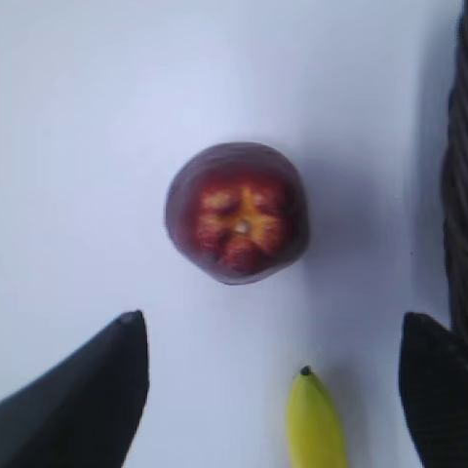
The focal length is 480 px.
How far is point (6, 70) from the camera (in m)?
0.255
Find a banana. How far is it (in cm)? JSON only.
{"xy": [315, 424], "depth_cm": 24.8}
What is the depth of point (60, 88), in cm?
25.6
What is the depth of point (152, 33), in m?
0.250
